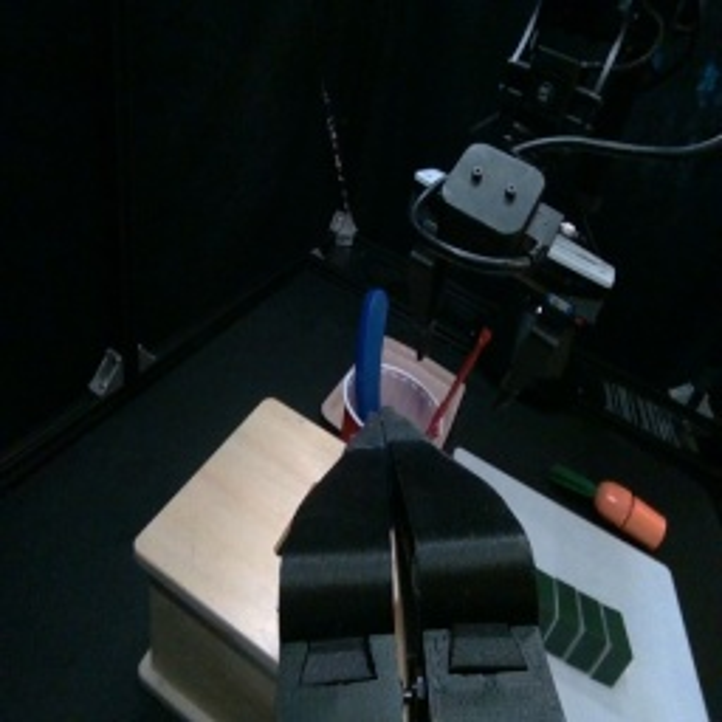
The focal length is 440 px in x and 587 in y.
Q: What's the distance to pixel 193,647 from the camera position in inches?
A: around 10.1 inches
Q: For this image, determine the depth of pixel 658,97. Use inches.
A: around 28.1 inches
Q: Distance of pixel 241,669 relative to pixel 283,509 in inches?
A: around 2.8 inches
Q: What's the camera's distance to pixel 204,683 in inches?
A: around 10.5 inches
